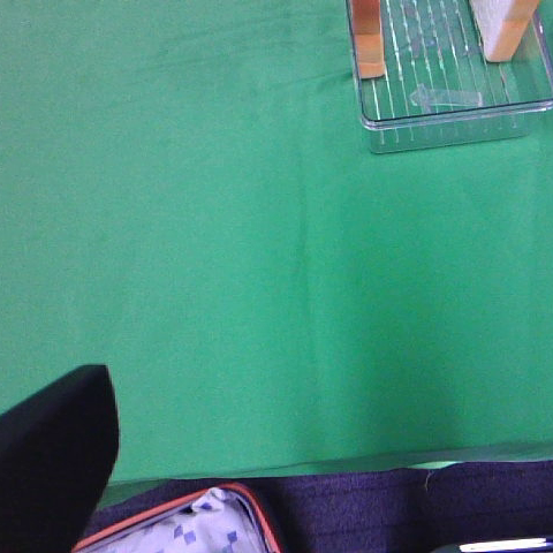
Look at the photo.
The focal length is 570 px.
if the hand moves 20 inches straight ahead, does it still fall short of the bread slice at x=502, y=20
no
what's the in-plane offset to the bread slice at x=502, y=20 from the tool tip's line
right 4.7 inches, then up 3.2 inches
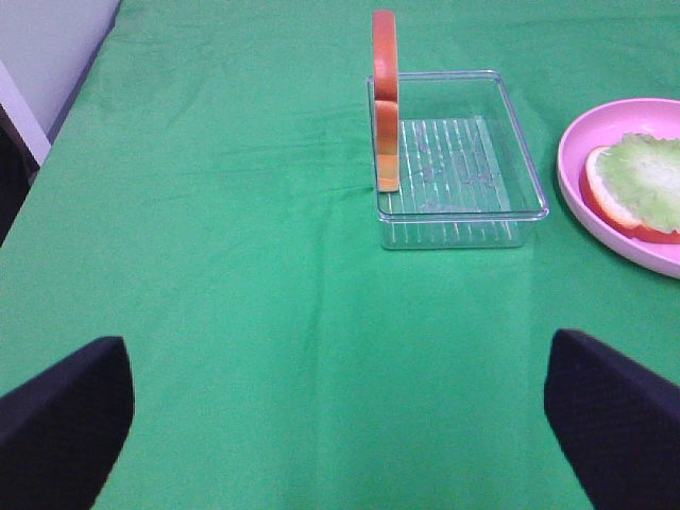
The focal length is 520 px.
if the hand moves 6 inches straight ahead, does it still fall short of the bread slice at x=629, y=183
yes
